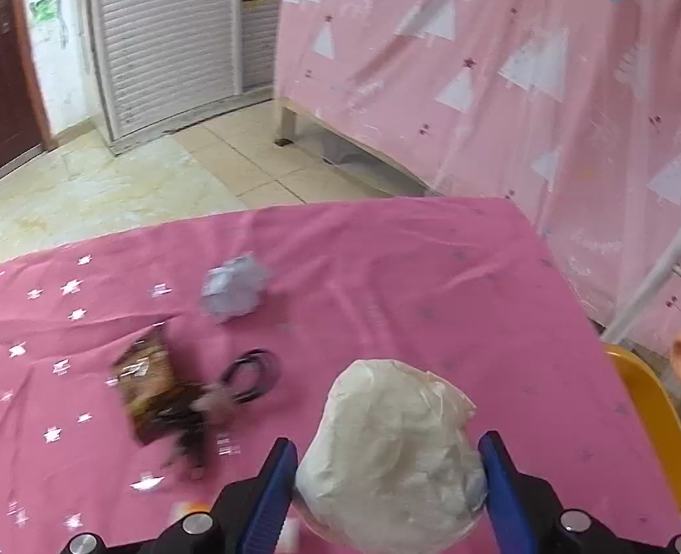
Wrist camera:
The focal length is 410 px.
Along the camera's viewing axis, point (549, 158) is 959 millimeters out.
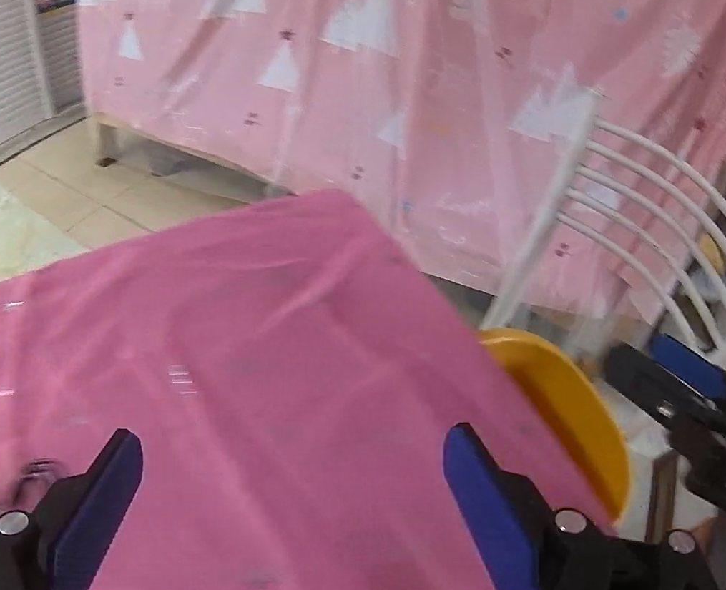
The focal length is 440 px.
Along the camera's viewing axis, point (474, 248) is 1059 millimeters out.
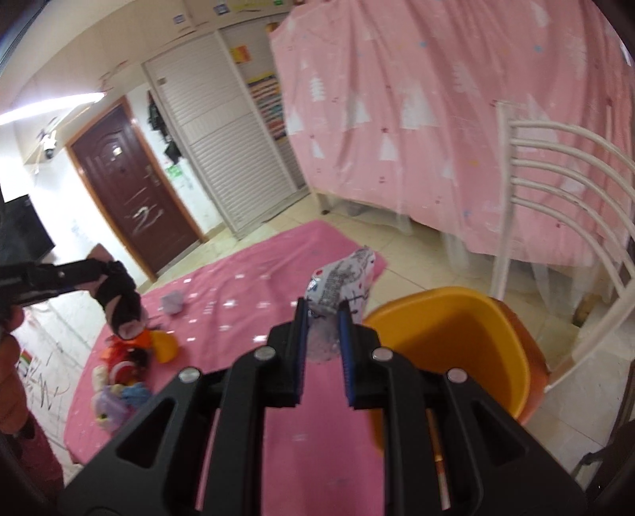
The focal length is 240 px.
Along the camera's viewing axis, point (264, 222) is 2388 millimeters out.
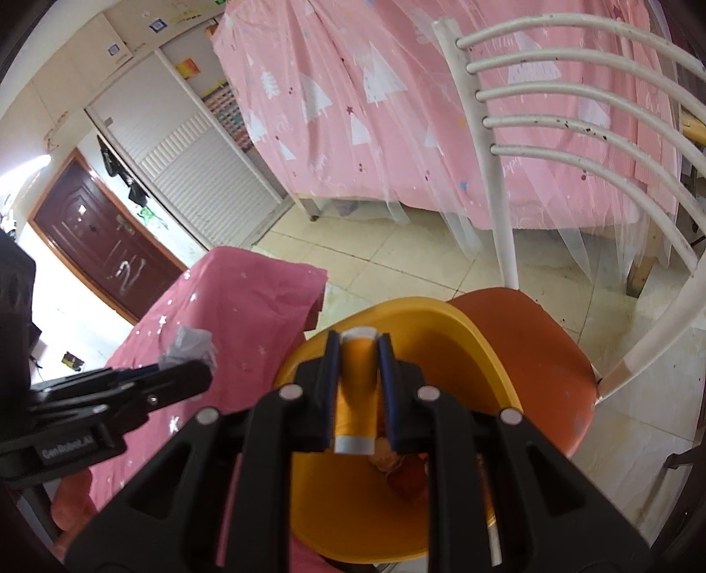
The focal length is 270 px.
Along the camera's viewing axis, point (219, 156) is 1840 millimeters out.
